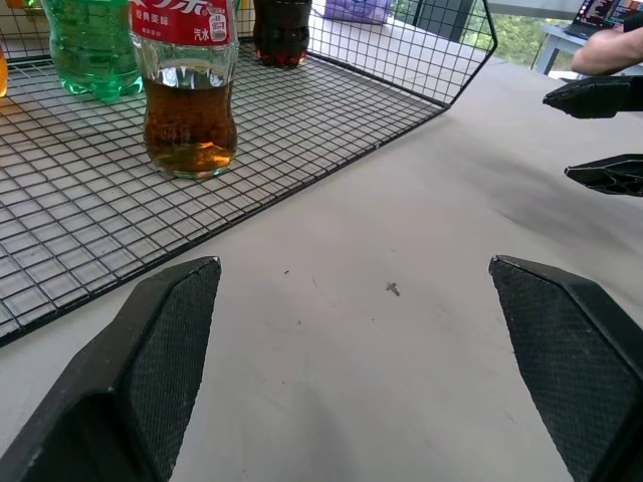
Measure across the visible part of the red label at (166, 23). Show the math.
Actual size: about 4.7 cm
Endpoints: (130, 23), (228, 23)
Apparent size = 228 - 130 = 98 px
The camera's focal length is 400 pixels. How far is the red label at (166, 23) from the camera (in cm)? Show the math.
Distance from the camera = focal length * actual size / apparent size = 400 * 4.7 / 98 = 19.2 cm
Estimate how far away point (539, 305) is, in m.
0.08
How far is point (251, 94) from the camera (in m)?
0.34
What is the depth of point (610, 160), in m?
0.26
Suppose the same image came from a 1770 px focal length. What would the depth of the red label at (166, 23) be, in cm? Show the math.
Distance from the camera = focal length * actual size / apparent size = 1770 * 4.7 / 98 = 84.9 cm
